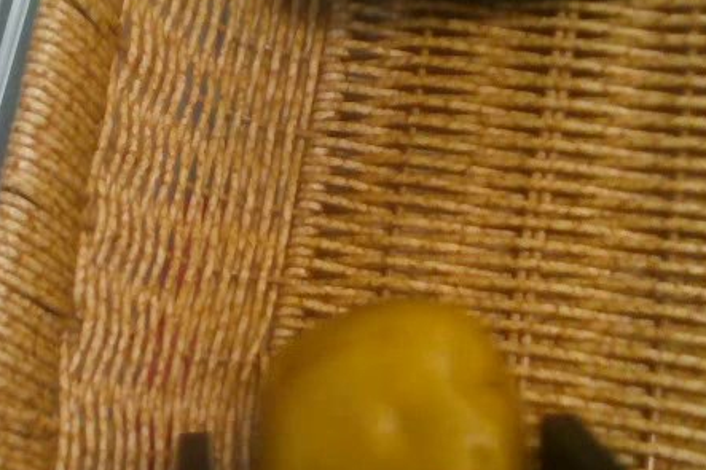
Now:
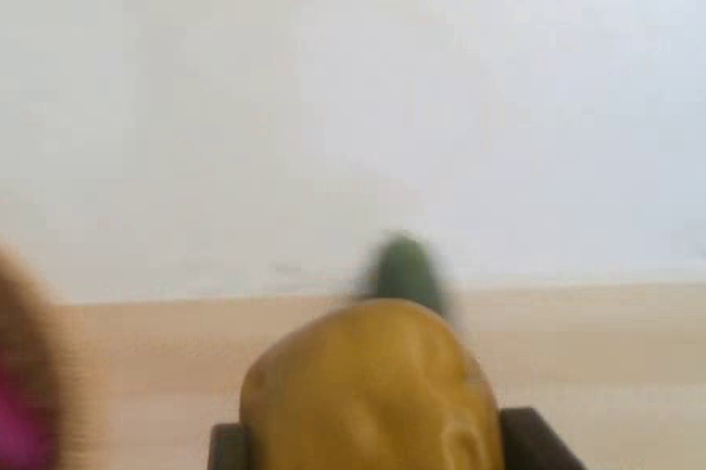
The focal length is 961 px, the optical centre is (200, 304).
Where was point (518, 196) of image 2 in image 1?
out of view
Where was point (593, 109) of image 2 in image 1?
out of view
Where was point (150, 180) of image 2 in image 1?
out of view
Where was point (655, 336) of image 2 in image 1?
out of view
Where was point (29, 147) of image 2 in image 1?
out of view
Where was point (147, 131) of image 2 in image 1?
out of view
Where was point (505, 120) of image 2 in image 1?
out of view
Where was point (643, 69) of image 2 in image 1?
out of view
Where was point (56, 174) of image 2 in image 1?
out of view
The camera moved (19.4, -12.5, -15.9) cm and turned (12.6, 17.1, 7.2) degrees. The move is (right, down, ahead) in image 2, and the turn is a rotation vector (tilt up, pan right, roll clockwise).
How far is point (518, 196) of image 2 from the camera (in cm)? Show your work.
Same point in image 1: out of view, so can't triangulate
Depth by eye ≈ 45.1 cm
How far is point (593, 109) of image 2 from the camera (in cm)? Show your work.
Same point in image 1: out of view, so can't triangulate
Depth by eye ≈ 46.6 cm
